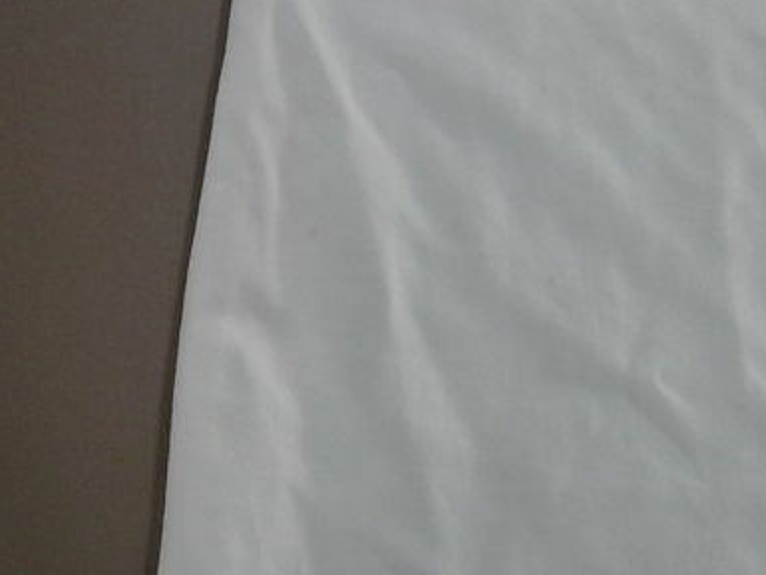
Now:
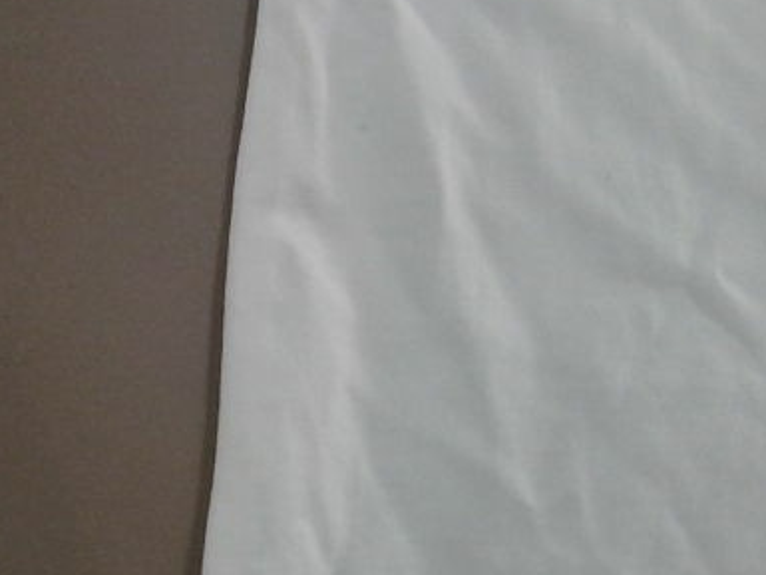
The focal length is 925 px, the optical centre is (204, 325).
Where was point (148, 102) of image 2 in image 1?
[103, 207]
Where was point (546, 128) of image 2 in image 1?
[491, 234]
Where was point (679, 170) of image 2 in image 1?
[620, 276]
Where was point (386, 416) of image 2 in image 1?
[329, 520]
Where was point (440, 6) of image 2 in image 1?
[391, 114]
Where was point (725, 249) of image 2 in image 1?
[663, 354]
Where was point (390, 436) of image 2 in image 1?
[332, 539]
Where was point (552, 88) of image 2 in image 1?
[498, 195]
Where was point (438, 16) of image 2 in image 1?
[389, 124]
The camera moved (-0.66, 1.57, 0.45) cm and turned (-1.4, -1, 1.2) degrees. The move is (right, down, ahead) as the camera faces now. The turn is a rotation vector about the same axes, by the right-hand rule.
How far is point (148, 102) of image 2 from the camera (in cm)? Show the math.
In image 1: (103, 207)
Lens distortion: small
Corrected for the turn = (103, 207) rotated by (1.4, 1, -1.2) degrees = (116, 186)
Shift in y = 186 - 102 = 84 px
Pixels from centre = 186 - 325 = -139 px
Depth = (focal length * move down - pixels from centre * move ahead) / shift = (925 * 1.57 - (-139) * 0.45) / 84 = (1452.25 - (-62.55)) / 84 = 1514.8 / 84 = 18.0 cm
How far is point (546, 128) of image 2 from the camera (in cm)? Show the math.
In image 1: (491, 234)
Lens distortion: small
Corrected for the turn = (491, 234) rotated by (1.4, 1, -1.2) degrees = (507, 204)
Shift in y = 204 - 128 = 76 px
Pixels from centre = 204 - 325 = -121 px
Depth = (focal length * move down - pixels from centre * move ahead) / shift = (925 * 1.57 - (-121) * 0.45) / 76 = (1452.25 - (-54.45)) / 76 = 1506.7 / 76 = 19.8 cm
